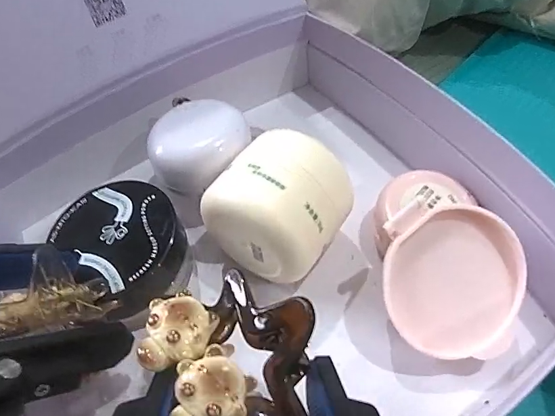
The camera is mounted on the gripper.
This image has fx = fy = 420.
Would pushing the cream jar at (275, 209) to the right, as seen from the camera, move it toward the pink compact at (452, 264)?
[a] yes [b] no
a
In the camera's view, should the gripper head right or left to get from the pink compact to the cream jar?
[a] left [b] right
a
